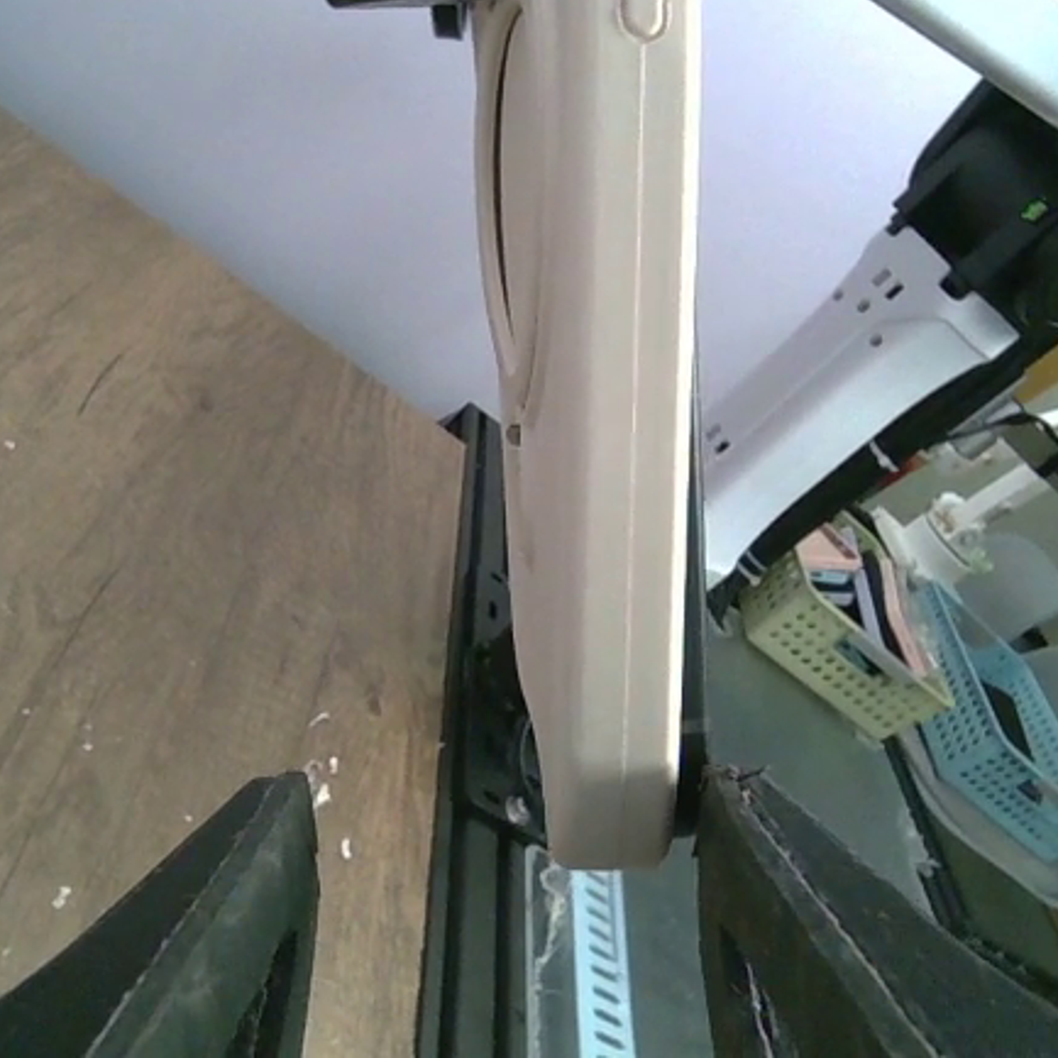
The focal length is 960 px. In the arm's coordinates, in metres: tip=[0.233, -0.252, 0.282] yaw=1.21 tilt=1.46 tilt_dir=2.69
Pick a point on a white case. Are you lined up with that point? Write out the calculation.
White case: at (587, 45)
Spot straight below the gripper: (502, 828)
Gap right in the picture: about -0.036 m, ignoring height (the point only appears right of the landing spot because of the viewpoint)
Gap up in the picture: about 0.031 m
Picture right, in the arm's axes = (cos(yaw), sin(yaw)) = (cos(1.21), sin(1.21)) = (0.353, 0.936)
Picture up, in the arm's axes = (-sin(yaw), cos(yaw)) = (-0.936, 0.353)
Move = gap right * picture right + gap up * picture up = -0.036 * (0.353, 0.936) + 0.031 * (-0.936, 0.353) = (-0.042, -0.023) m
New position = tip + move = (0.233, -0.252) + (-0.042, -0.023) = (0.191, -0.275) m
Length of the move = sqrt((-0.042)^2 + (-0.023)^2) = 0.048 m
Lined up (within 0.02 m)? 0.048 >= 0.02, so no
